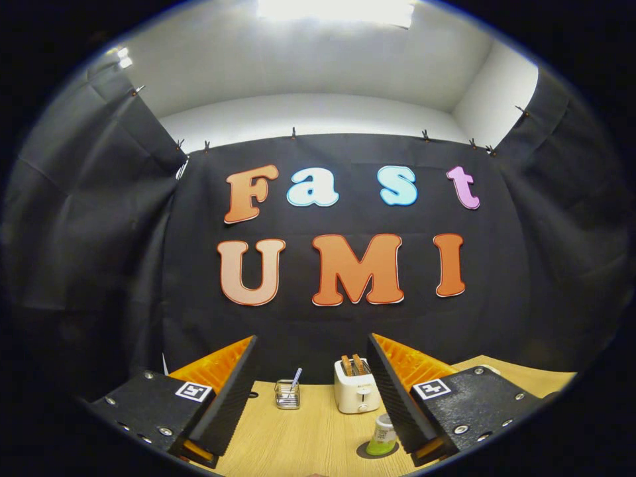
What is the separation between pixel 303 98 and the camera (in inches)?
61.43

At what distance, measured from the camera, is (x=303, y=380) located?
2.188 ft

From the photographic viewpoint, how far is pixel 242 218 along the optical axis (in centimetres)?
89.9

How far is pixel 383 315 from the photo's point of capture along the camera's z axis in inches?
28.74

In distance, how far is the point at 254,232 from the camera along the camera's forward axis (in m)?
0.871

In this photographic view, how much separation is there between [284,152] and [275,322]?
932 millimetres

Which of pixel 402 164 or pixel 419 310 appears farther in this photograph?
pixel 402 164

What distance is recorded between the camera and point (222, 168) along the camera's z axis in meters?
1.033

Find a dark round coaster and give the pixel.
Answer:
[363, 452]

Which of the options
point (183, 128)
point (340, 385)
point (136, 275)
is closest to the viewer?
point (340, 385)

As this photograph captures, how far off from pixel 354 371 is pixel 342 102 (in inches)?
83.25

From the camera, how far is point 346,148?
104.2 centimetres

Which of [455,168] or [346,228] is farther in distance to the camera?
[455,168]

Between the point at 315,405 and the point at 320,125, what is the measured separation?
1819 millimetres

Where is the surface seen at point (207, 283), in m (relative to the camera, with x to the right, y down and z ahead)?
(-0.464, 0.215, 0.812)

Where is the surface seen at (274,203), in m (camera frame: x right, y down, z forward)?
(-0.187, -0.174, 0.917)

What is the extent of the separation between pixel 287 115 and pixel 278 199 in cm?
105.8

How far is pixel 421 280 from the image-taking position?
2.523ft
